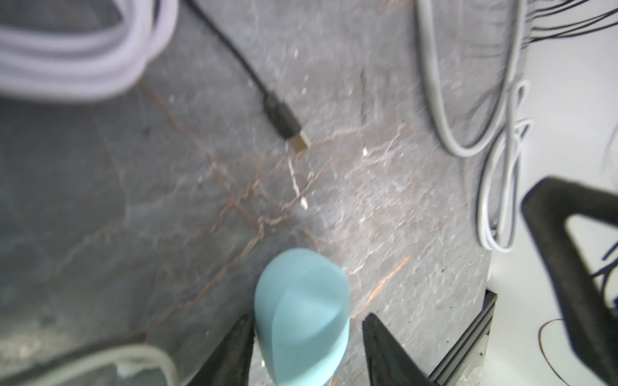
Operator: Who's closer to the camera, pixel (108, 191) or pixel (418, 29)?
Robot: pixel (108, 191)
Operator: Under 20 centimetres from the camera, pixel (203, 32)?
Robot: Yep
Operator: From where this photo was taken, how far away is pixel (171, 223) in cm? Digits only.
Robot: 7.3
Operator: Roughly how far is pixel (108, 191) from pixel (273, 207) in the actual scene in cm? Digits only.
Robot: 5.4
